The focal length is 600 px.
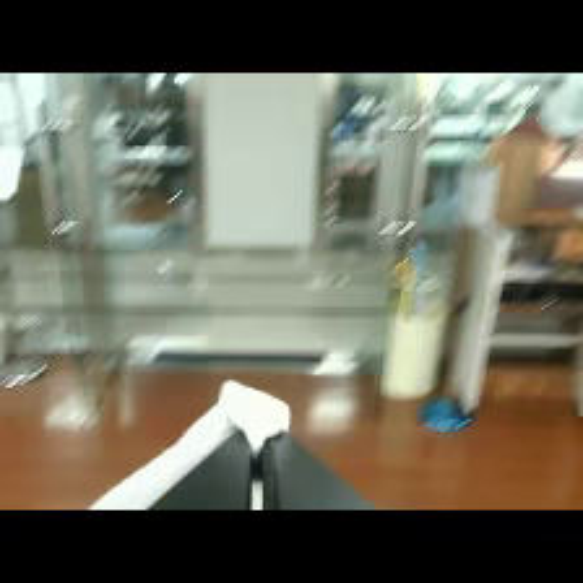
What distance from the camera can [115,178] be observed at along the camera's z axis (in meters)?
1.458

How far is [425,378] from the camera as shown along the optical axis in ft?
4.725

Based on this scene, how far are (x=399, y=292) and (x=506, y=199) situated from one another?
298mm

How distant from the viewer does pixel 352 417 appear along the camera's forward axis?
134.5 cm

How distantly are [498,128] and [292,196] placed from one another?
1.549 feet

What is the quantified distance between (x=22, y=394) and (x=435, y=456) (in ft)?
3.098

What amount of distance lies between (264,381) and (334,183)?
1.671 feet

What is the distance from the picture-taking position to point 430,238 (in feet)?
4.535

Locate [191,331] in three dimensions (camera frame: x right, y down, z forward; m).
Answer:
(-0.168, 0.020, 1.627)

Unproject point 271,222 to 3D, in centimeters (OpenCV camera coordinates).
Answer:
(4.7, -25.1, 147.0)

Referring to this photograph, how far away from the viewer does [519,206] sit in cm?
128.0

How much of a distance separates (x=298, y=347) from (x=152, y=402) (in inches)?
17.41

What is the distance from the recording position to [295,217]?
1.461 metres

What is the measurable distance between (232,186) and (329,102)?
0.290 m

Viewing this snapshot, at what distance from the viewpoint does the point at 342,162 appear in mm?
1401

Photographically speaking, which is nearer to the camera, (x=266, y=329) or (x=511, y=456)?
(x=511, y=456)

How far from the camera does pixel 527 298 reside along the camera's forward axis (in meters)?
1.510

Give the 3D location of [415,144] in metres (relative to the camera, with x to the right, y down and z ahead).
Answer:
(0.352, -0.391, 1.298)

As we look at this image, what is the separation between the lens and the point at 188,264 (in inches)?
60.81
